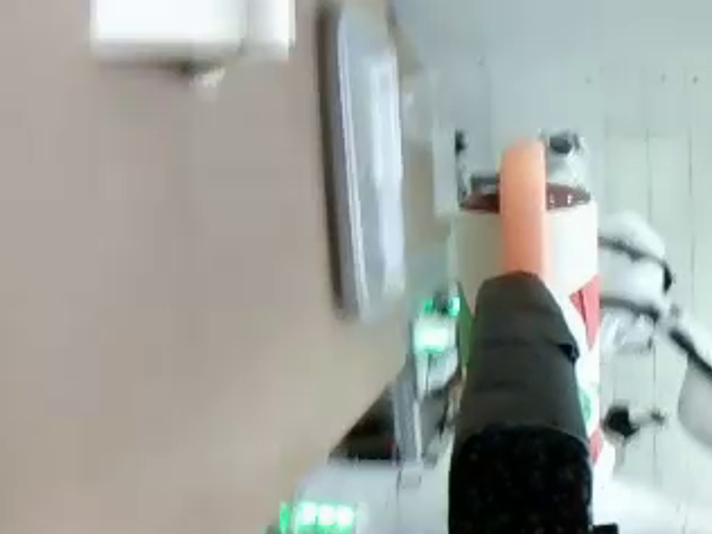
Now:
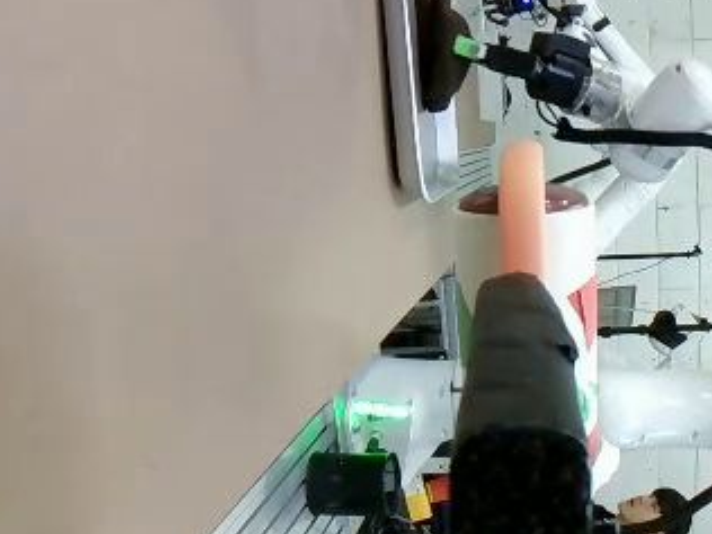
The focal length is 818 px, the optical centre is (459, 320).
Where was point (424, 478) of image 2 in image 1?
out of view
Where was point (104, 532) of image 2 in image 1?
out of view
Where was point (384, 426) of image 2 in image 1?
out of view
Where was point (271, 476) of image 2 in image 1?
out of view
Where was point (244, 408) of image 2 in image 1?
out of view
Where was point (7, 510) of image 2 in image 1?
out of view
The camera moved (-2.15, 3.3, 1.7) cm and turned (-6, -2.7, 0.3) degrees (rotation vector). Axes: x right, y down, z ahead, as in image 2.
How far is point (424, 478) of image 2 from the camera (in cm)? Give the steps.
In image 1: out of view, so can't triangulate
Estimated depth ≈ 124.7 cm
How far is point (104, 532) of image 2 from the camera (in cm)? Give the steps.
In image 1: out of view, so can't triangulate
Estimated depth ≈ 31.5 cm
